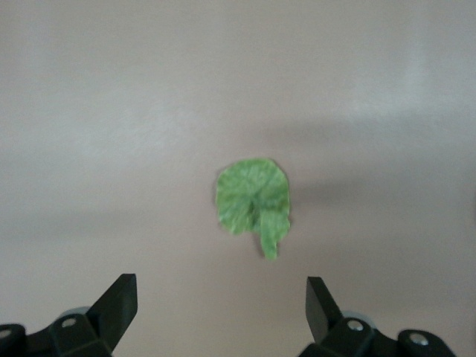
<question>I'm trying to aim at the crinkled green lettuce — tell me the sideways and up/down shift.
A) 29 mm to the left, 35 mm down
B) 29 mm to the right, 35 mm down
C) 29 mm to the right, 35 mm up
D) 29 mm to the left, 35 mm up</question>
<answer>C) 29 mm to the right, 35 mm up</answer>
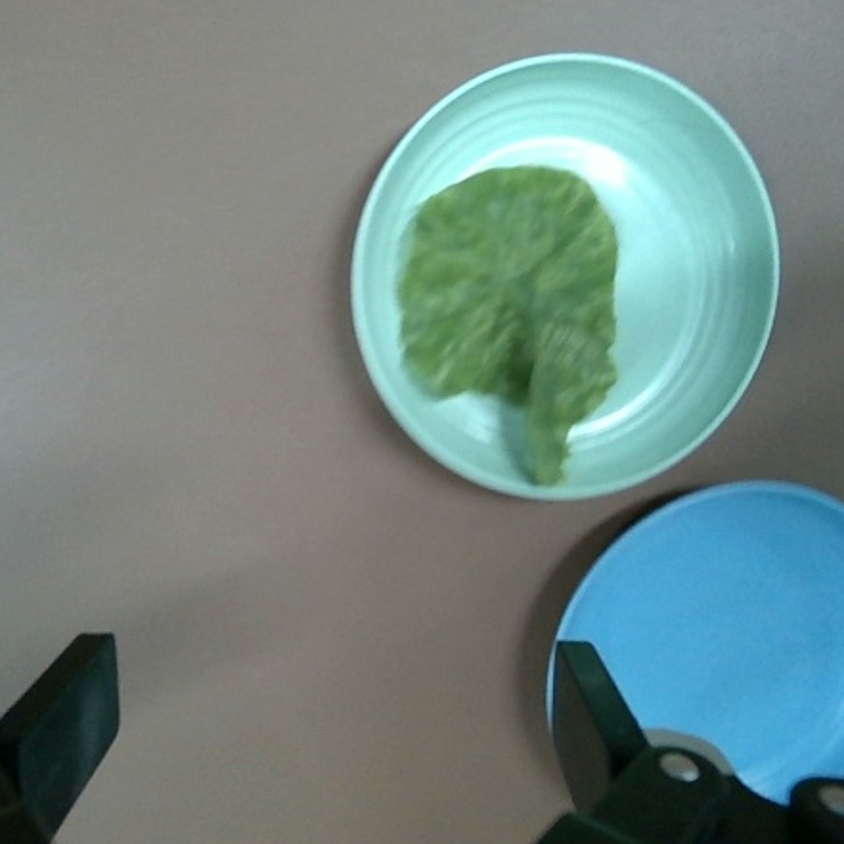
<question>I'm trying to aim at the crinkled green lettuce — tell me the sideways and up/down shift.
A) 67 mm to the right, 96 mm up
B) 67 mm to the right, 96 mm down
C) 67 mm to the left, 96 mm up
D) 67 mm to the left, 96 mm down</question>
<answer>A) 67 mm to the right, 96 mm up</answer>
